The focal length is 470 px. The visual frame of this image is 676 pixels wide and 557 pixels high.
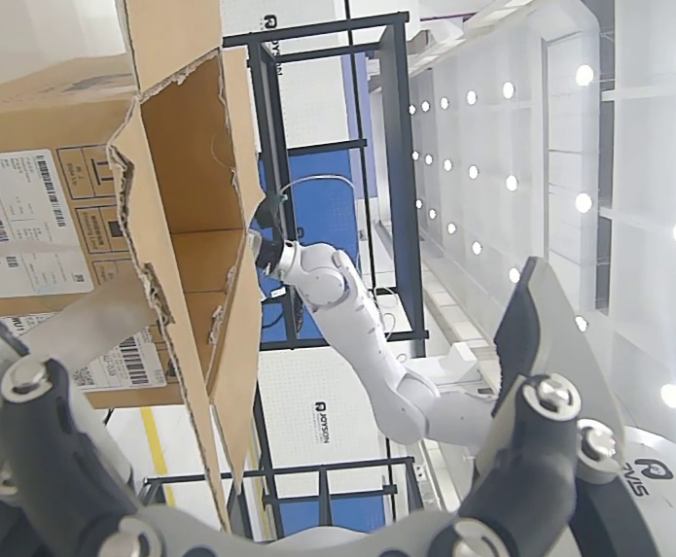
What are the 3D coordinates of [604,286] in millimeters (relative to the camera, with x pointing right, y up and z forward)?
(2974, -83, 5392)

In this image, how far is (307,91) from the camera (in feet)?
10.074

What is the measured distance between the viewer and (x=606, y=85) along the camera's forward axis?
15.862 feet

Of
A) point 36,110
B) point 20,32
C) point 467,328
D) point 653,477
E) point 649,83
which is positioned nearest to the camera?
point 36,110

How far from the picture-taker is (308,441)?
12.639ft

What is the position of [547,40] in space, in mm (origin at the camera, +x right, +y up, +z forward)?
(2407, 2725, 5259)

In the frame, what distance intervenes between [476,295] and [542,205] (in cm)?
170.0

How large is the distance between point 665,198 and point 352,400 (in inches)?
137.51

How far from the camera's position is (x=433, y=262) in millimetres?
7498

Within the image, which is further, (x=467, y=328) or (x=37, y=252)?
(x=467, y=328)

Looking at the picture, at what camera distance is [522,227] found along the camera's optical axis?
610.8cm

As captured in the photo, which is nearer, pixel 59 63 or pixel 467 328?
pixel 59 63

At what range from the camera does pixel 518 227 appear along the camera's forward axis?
243.10 inches

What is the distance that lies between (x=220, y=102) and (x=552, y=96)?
230.26 inches

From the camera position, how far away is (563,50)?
5.131 metres

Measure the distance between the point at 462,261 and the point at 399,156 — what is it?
6.279 meters

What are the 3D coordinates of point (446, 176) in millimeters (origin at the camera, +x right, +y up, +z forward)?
(1709, 1605, 7368)

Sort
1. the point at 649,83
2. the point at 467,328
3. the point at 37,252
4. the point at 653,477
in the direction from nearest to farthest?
the point at 37,252
the point at 653,477
the point at 649,83
the point at 467,328

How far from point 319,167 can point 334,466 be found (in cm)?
206.3

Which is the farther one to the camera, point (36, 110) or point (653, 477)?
point (653, 477)

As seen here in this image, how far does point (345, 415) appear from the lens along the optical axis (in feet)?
12.402

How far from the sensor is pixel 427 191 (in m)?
7.457

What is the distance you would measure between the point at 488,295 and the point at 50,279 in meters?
6.896
